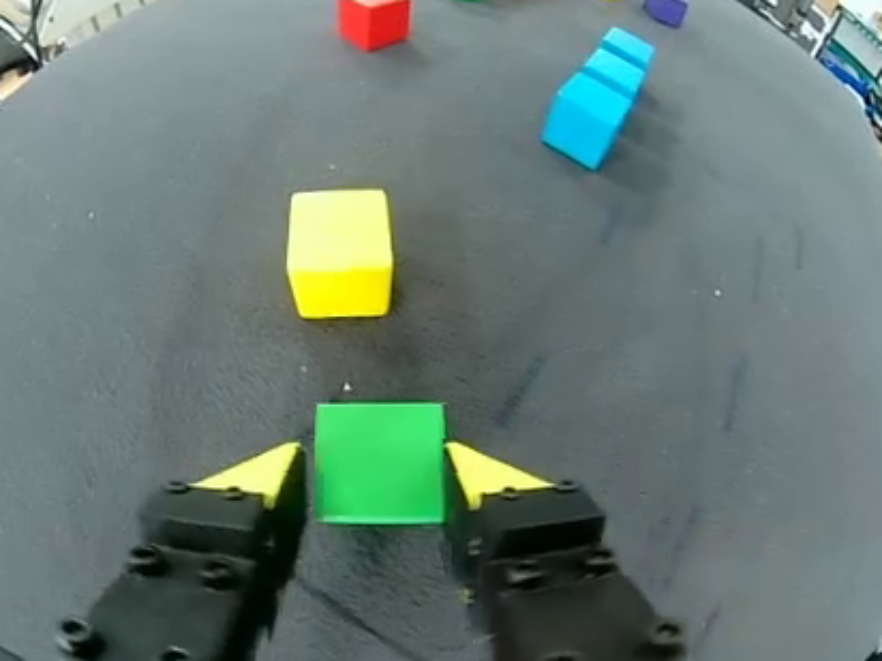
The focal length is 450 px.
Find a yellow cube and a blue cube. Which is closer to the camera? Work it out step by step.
Yellow cube: at (339, 264), depth ≈ 12.7 cm
Blue cube: at (591, 110), depth ≈ 17.5 cm
Depths: 12.7 < 17.5
Closer: yellow cube
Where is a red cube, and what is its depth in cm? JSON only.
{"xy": [377, 11], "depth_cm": 21.6}
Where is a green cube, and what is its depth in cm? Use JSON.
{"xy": [377, 452], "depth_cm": 10.2}
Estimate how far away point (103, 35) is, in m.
0.266
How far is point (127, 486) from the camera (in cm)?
11.7
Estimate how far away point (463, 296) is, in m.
0.156
